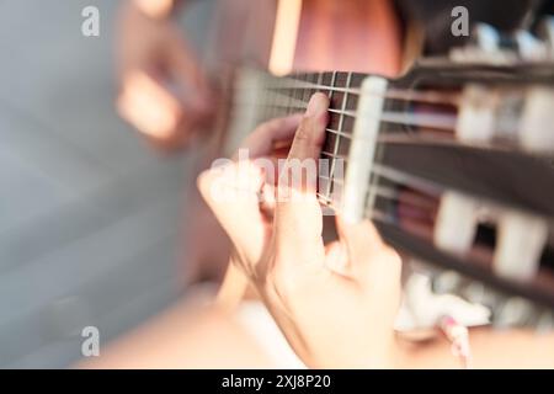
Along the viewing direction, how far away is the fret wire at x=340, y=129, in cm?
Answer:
37.0 cm.
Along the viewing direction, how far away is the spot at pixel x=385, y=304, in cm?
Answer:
39.1 cm.
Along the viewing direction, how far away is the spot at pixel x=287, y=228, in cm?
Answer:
39.6 cm.
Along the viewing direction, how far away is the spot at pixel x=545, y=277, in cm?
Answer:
31.5 cm.
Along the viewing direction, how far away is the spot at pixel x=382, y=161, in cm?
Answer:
36.1 cm.
